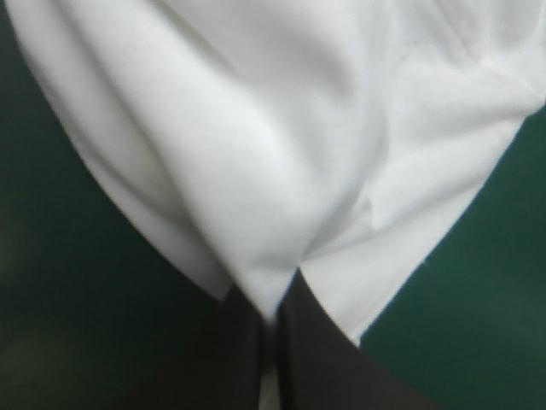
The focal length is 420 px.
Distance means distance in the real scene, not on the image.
As the crow flies, the spot at pixel 492,172 to the spot at pixel 253,190 is 8.5 centimetres.
Of the spot at pixel 461,231 and the spot at pixel 151,283, nearest the camera position is the spot at pixel 151,283.
The vector from the spot at pixel 113,272 to the spot at pixel 496,70 has a length of 13.4 centimetres.
The distance from the spot at pixel 461,231 to the spot at pixel 151,283 is 10.0 centimetres.
Seen from the camera, of the spot at pixel 253,190 and the spot at pixel 492,172 the further one is the spot at pixel 492,172.
Depth comparison of the spot at pixel 496,70 and the spot at pixel 113,272: the farther is the spot at pixel 496,70.
The camera sees the spot at pixel 414,131 at a depth of 13.4 centimetres.
